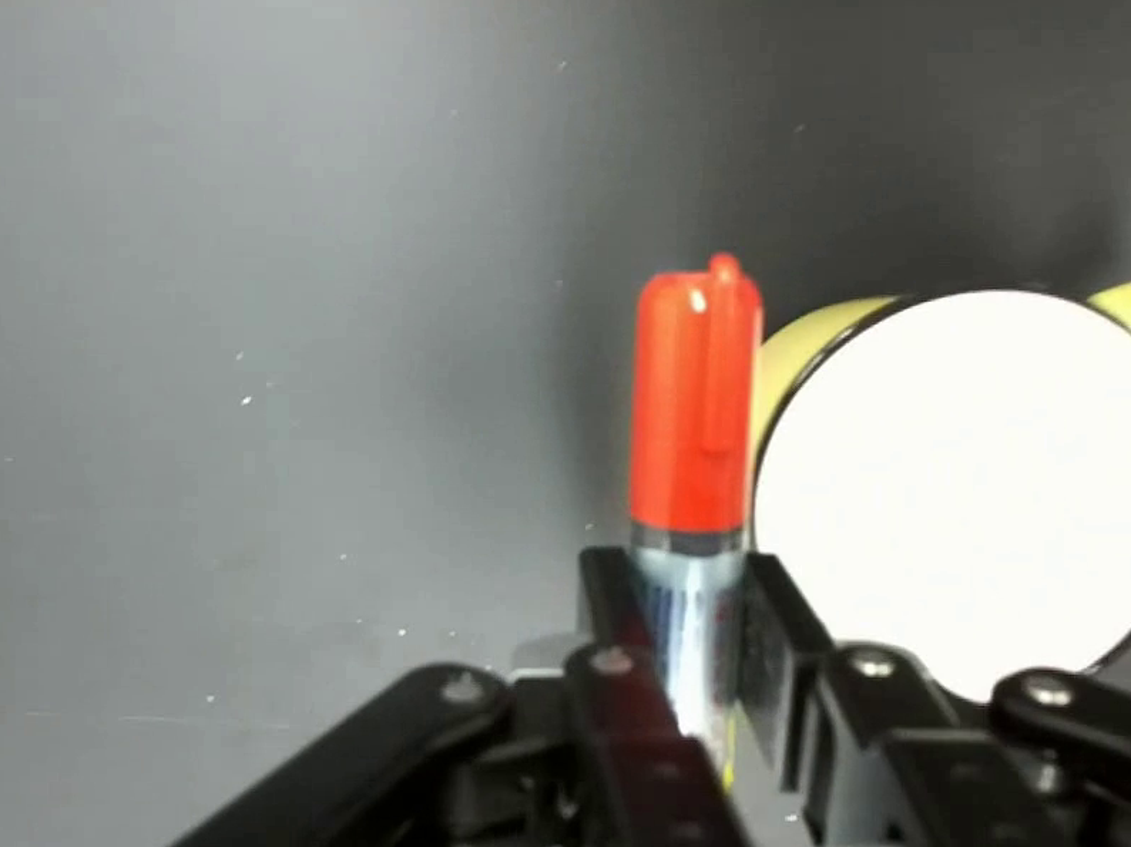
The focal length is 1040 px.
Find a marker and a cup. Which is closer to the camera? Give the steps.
Marker: pixel (700, 306), depth ≈ 15.3 cm
Cup: pixel (984, 466), depth ≈ 22.5 cm
Compare the depths: 15.3 < 22.5
Answer: marker
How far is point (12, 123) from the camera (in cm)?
29.6
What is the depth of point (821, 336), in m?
0.257
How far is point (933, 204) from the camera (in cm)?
29.6
